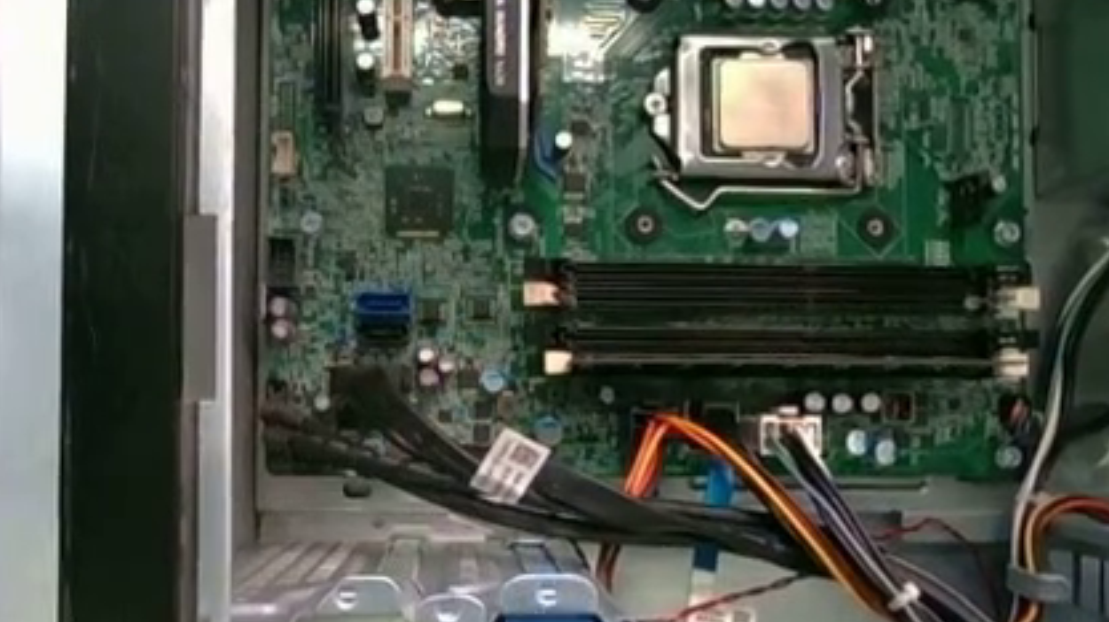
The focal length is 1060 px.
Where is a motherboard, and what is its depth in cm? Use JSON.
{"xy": [647, 33], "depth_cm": 33.7}
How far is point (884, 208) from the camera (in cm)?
33.8
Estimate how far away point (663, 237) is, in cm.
33.5
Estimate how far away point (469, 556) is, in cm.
26.5
